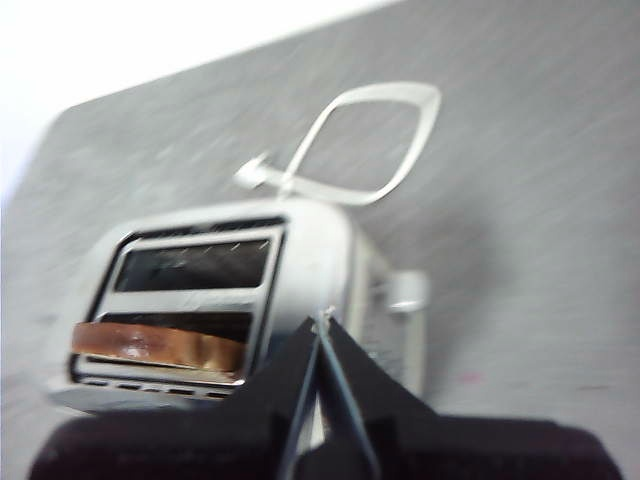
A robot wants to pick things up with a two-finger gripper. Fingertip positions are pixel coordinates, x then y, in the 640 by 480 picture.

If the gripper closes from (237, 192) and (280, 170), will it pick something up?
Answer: No

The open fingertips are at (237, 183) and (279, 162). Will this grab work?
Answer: Yes

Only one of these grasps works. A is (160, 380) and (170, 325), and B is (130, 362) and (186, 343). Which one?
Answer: A

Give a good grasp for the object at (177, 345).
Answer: [[140, 387], [159, 320]]

